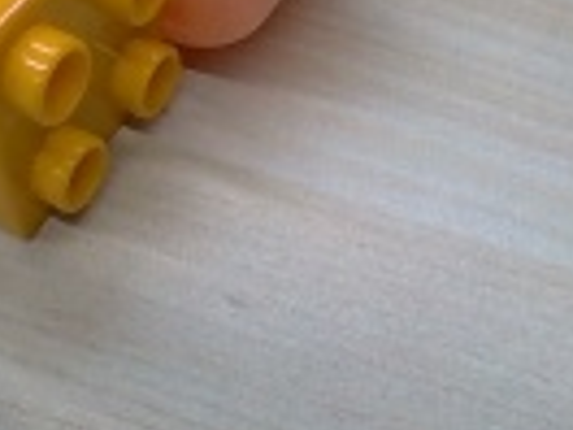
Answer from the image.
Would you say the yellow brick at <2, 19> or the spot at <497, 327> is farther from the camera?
The spot at <497, 327> is more distant.
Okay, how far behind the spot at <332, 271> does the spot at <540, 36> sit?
2.2 cm behind.
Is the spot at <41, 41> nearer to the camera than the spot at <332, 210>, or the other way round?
Should be the spot at <41, 41>.
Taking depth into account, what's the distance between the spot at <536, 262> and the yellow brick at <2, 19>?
They're about 6.7 cm apart.
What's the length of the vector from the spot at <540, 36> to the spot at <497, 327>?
Looks like 4.6 cm.
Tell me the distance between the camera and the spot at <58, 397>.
The camera is 10.3 cm from the spot at <58, 397>.
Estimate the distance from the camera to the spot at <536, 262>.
11.6 cm from the camera.
